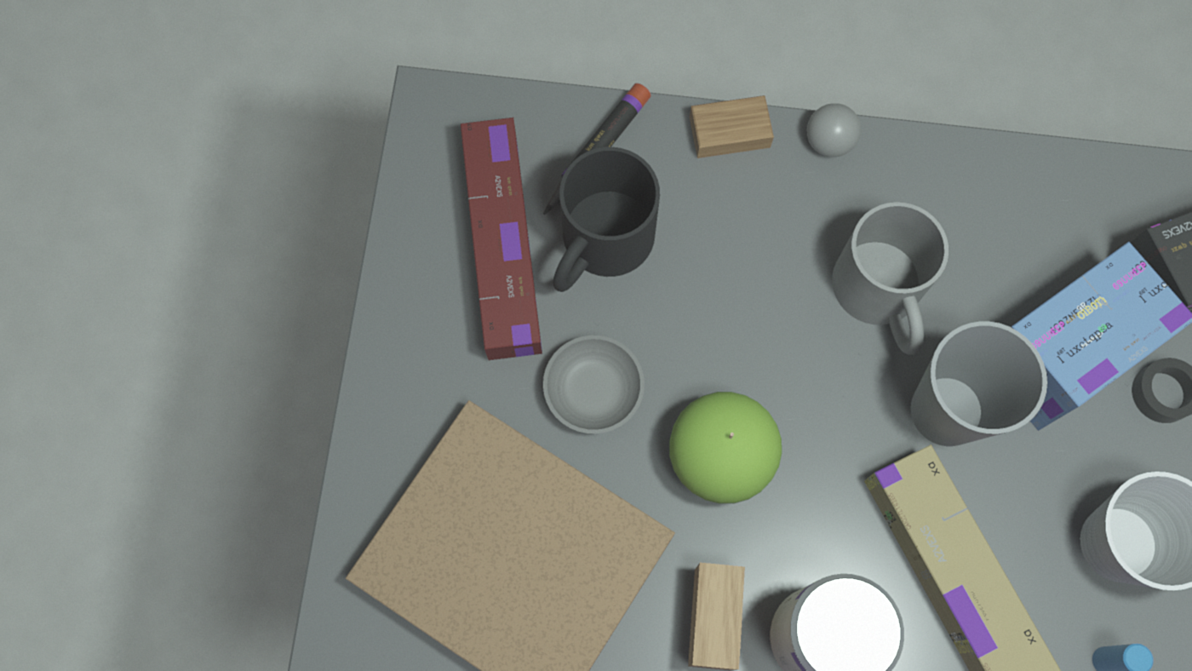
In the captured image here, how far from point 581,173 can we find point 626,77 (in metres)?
0.87

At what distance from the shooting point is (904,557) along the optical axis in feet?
3.06

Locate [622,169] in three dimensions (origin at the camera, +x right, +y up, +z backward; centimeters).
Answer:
(2.1, 12.7, -96.2)

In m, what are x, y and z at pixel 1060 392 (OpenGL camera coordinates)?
(0.329, -0.040, -0.887)

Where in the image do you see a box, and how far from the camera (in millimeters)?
(510,552), 910 millimeters

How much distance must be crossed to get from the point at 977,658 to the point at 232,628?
1022 mm

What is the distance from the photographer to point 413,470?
0.95 meters

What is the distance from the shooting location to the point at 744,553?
3.061ft

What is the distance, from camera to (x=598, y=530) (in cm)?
91.5

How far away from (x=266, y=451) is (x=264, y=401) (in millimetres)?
68

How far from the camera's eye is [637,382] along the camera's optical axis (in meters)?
0.95

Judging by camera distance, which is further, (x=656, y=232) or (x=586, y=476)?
(x=656, y=232)

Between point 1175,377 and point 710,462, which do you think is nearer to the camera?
point 710,462

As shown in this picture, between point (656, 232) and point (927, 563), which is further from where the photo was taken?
point (656, 232)

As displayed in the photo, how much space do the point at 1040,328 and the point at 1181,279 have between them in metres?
0.12

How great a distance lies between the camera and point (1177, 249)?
2.996 ft

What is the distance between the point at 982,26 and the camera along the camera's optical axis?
1.81m

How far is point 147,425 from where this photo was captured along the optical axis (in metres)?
1.65
